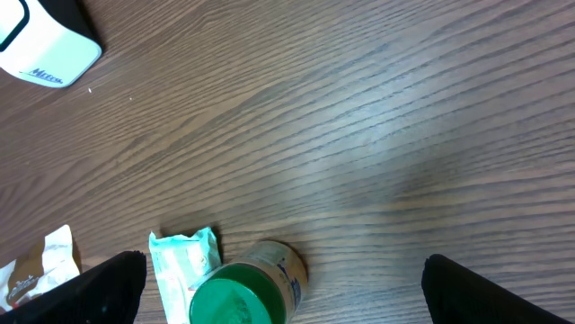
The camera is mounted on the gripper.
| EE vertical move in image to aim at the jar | down |
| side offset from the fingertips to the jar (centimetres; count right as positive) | -2.0 |
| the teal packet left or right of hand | left |
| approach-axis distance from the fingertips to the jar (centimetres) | 6.4 |
